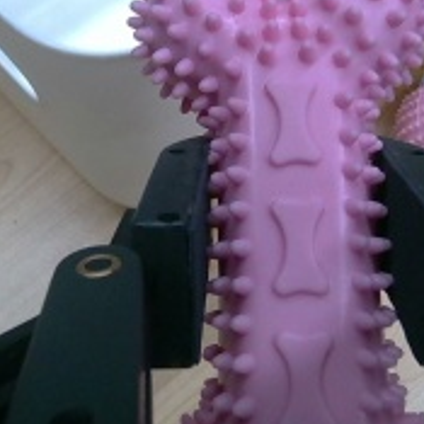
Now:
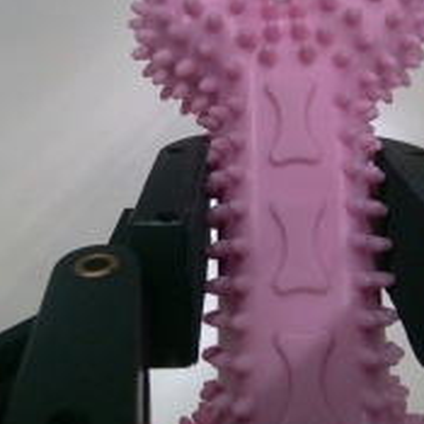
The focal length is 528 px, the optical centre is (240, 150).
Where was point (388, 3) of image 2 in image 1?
moved
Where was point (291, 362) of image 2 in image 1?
moved
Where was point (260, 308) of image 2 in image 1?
moved
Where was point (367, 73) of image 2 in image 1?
moved
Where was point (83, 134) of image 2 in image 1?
out of view
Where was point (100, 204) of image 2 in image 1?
out of view
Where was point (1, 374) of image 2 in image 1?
on the gripper
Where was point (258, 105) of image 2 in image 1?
moved
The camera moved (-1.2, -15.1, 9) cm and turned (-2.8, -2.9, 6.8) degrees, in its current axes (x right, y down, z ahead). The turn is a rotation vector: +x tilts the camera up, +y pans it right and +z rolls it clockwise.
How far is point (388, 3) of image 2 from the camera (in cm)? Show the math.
Same point in image 1: it moved, so can't triangulate
Depth by eye ≈ 9.3 cm
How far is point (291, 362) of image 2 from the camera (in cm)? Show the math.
Same point in image 1: it moved, so can't triangulate
Depth by eye ≈ 7.4 cm
